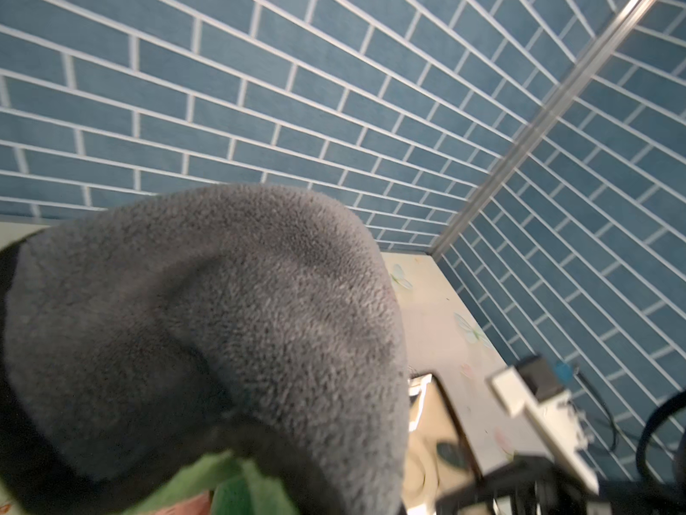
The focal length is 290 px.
Comparing point (279, 290) with point (537, 412), the nearer to the camera is point (279, 290).
Comparing point (668, 262) with point (131, 128), the nearer to the camera is point (131, 128).
Comparing point (552, 141) with point (25, 305), the nearer to the camera is point (25, 305).
The distance separating point (25, 305) and point (552, 141) is roughly 83.3 centimetres.
From the viewpoint of this photo, point (617, 365) is 55.3 centimetres away.
Between point (537, 412) and point (668, 262), the distance is 52.8 centimetres.
The distance separating point (279, 290) and point (131, 128) is roughly 43.9 centimetres.
